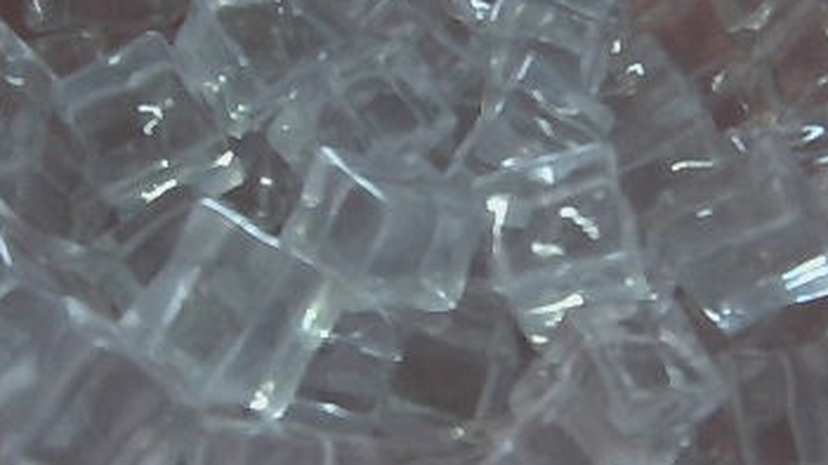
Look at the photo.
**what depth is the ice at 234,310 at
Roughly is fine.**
16 centimeters, roughly.

